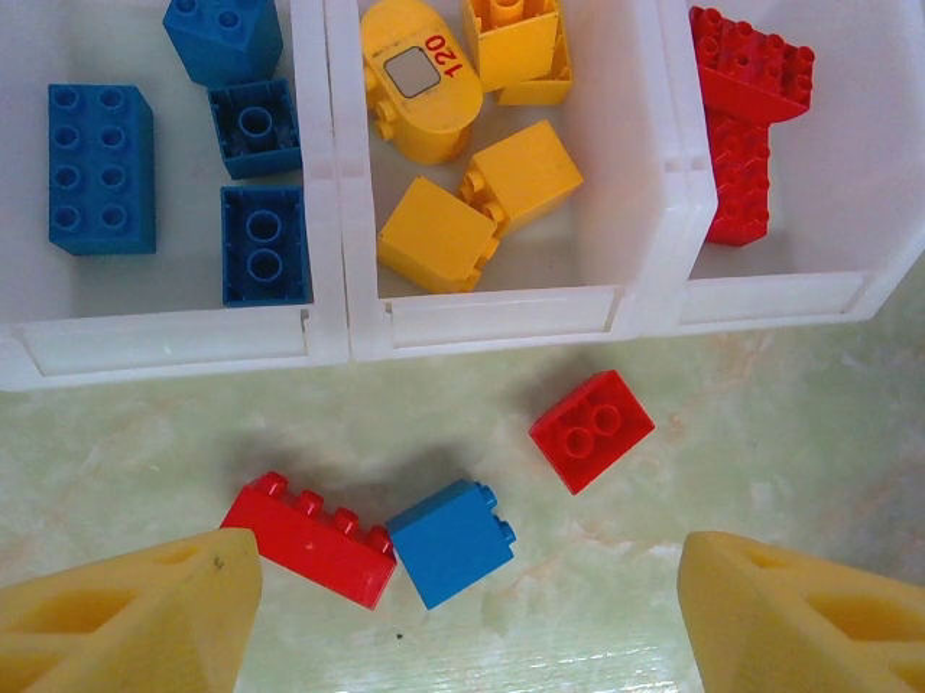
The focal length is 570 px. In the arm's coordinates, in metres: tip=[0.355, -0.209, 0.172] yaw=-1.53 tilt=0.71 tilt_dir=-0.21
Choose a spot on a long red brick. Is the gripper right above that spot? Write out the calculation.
Long red brick: at (308, 537)
Going straight down, the gripper lands at: (395, 476)
Offset right in the image ≈ -0.034 m
Offset up in the image ≈ -0.021 m
Image right, in the arm's axes = (cos(yaw), sin(yaw)) = (cos(-1.53), sin(-1.53)) = (0.041, -0.999)
Image up, in the arm's axes = (-sin(yaw), cos(yaw)) = (0.999, 0.041)
Move = offset right × image right + offset up × image up = -0.034 × (0.041, -0.999) + (-0.021) × (0.999, 0.041) = (-0.022, 0.033) m
New position = tip + move = (0.355, -0.209) + (-0.022, 0.033) = (0.333, -0.176) m
Distance to move = √((-0.022)² + 0.033²) = 0.040 m
Lined up (within 0.02 m)? 0.040 ≥ 0.02, so no
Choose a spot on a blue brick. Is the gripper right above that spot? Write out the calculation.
Blue brick: at (453, 542)
Going straight down, the gripper lands at: (395, 476)
Offset right in the image ≈ 0.020 m
Offset up in the image ≈ -0.023 m
Image right, in the arm's axes = (cos(yaw), sin(yaw)) = (cos(-1.53), sin(-1.53)) = (0.041, -0.999)
Image up, in the arm's axes = (-sin(yaw), cos(yaw)) = (0.999, 0.041)
Move = offset right × image right + offset up × image up = 0.020 × (0.041, -0.999) + (-0.023) × (0.999, 0.041) = (-0.022, -0.021) m
New position = tip + move = (0.355, -0.209) + (-0.022, -0.021) = (0.333, -0.230) m
Distance to move = √((-0.022)² + (-0.021)²) = 0.030 m
Lined up (within 0.02 m)? 0.030 ≥ 0.02, so no
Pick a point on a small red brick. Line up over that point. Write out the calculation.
Small red brick: at (591, 429)
Going straight down, the gripper lands at: (395, 476)
Offset right in the image ≈ 0.082 m
Offset up in the image ≈ 0.022 m
Image right, in the arm's axes = (cos(yaw), sin(yaw)) = (cos(-1.53), sin(-1.53)) = (0.041, -0.999)
Image up, in the arm's axes = (-sin(yaw), cos(yaw)) = (0.999, 0.041)
Move = offset right × image right + offset up × image up = 0.082 × (0.041, -0.999) + 0.022 × (0.999, 0.041) = (0.025, -0.081) m
New position = tip + move = (0.355, -0.209) + (0.025, -0.081) = (0.380, -0.290) m
Distance to move = √(0.025² + (-0.081)²) = 0.085 m
Lined up to begin with (within 0.02 m)? 0.085 ≥ 0.02, so no
